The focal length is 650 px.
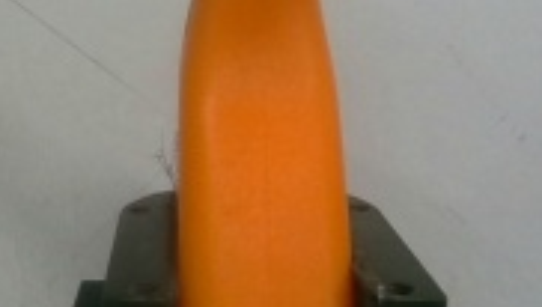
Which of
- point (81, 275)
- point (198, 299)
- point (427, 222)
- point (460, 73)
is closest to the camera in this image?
point (198, 299)

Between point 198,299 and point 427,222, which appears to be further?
point 427,222

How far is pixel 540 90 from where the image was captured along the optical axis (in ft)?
0.782

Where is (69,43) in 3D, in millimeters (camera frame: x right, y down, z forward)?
(-73, -40, 230)

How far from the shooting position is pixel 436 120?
0.750 ft

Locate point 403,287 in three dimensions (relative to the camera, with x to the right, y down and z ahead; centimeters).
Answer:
(1.6, 1.6, 8.0)

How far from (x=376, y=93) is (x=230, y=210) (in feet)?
0.509

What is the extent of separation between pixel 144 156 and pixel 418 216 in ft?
0.295

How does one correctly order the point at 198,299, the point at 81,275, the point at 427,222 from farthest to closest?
the point at 427,222
the point at 81,275
the point at 198,299

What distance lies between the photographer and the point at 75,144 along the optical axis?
0.692 feet

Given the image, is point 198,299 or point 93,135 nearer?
point 198,299

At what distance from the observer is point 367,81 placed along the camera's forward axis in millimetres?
234

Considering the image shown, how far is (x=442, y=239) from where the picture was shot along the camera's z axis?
0.681 ft

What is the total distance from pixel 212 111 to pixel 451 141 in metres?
0.151

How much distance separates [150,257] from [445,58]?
18.1 cm

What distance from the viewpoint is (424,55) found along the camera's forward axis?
241 millimetres

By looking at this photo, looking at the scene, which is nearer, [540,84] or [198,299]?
[198,299]

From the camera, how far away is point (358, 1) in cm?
25.1

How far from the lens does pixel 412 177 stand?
0.217 meters

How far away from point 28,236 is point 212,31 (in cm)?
12.7

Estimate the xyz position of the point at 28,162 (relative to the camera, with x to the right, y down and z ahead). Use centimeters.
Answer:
(-8.0, 0.3, 20.6)

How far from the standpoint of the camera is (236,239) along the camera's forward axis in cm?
8.3

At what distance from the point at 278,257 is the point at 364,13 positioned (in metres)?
0.180
